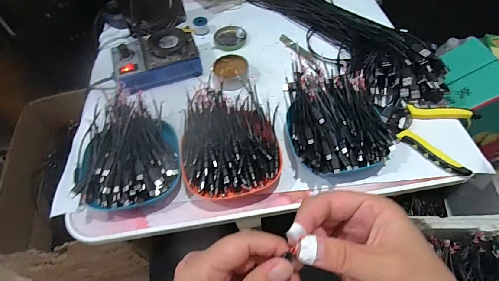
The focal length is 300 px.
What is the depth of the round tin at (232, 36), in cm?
60.6
